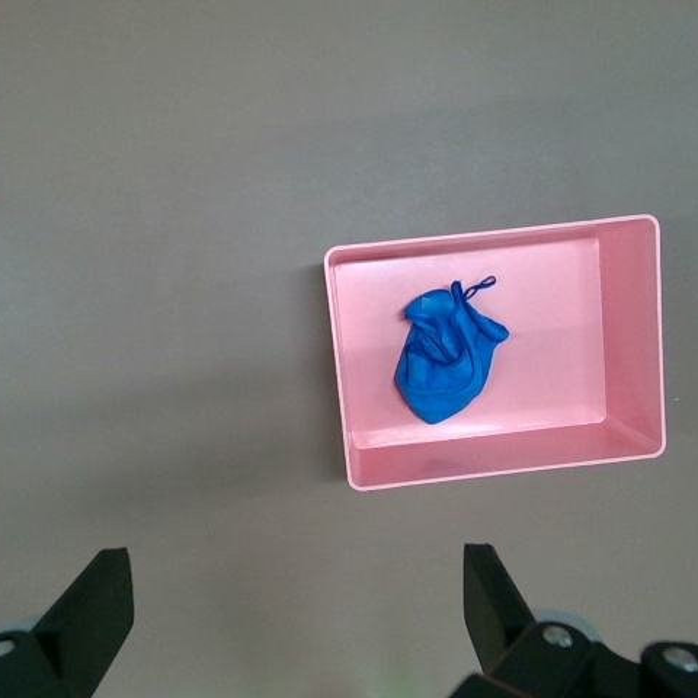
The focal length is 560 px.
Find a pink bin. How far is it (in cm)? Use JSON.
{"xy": [572, 396], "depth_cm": 64.5}
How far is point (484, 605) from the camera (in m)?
0.127
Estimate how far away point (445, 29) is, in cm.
59.0
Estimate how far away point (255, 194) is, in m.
0.611
